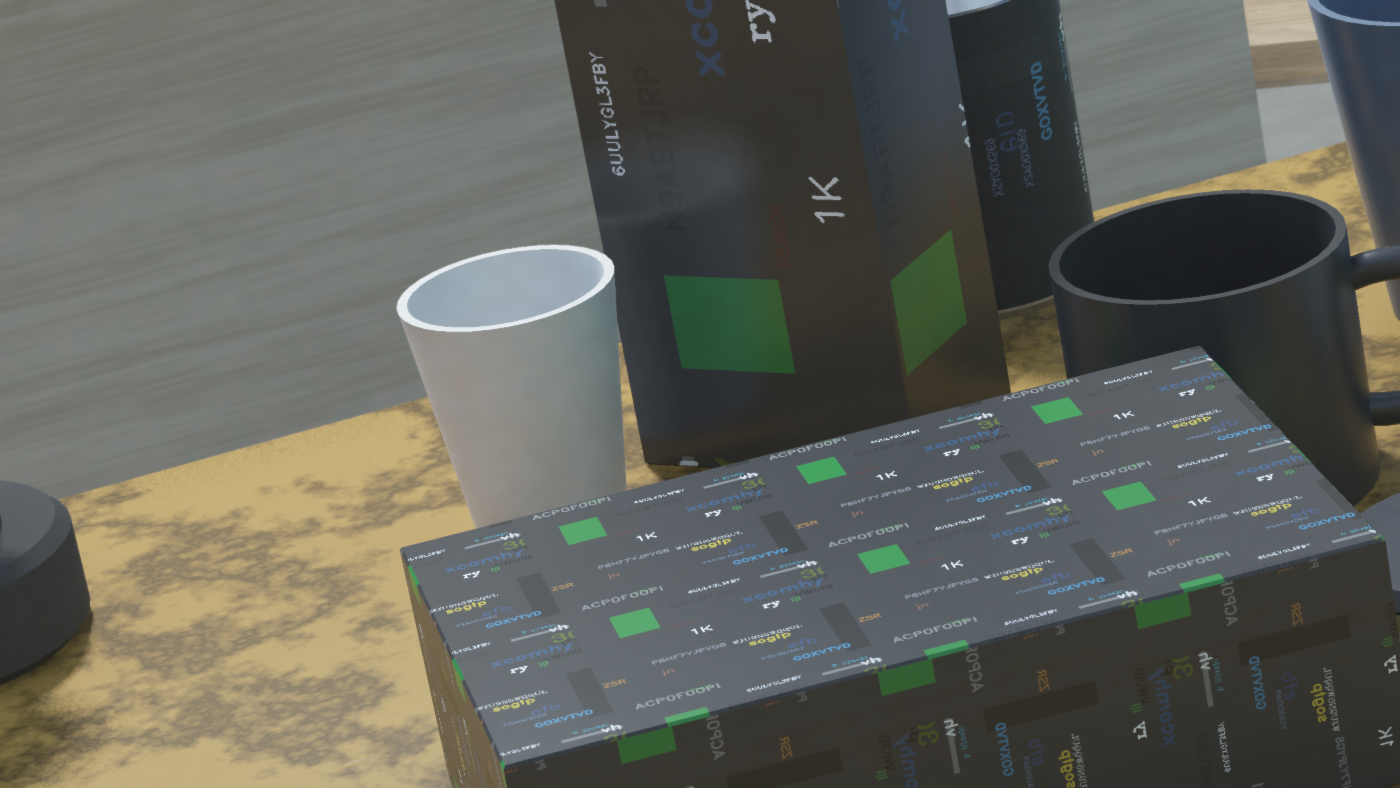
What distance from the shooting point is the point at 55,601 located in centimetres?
159.3

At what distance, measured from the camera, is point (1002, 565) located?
1.370 m

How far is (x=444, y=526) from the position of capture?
1.639 m

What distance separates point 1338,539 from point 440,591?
0.791 ft

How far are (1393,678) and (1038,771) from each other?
0.095 meters

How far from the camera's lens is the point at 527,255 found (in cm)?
162.7

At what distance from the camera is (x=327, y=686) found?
1.544 m

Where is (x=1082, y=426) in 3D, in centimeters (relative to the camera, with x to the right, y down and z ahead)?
(10.4, 0.9, 144.5)

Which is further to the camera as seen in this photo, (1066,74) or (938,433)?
(1066,74)

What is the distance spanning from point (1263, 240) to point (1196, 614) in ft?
0.836

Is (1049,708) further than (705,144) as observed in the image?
No

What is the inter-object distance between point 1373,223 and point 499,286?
27.0 centimetres

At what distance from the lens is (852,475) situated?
1.442 metres

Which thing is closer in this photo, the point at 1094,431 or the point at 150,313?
the point at 1094,431

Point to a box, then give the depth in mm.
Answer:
(937,610), 1351 mm

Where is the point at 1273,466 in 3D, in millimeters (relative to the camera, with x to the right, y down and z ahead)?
(150, 19, 1398)

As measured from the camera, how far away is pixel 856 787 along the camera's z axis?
1335 millimetres

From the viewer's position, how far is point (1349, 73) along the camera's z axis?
161.1 cm
